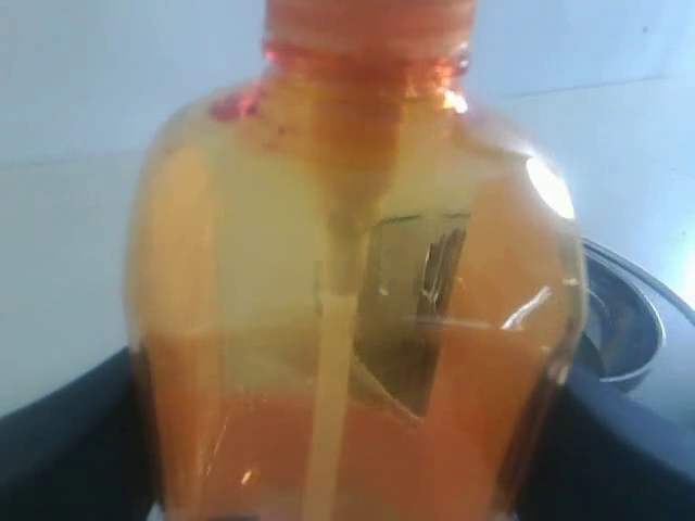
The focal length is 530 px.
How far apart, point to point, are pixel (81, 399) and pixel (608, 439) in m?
I'd say 0.075 metres.
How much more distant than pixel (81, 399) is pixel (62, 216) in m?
0.365 metres more distance.
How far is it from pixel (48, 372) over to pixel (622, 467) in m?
0.321 metres or so.
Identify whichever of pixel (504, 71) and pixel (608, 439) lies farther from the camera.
Pixel (504, 71), by depth.
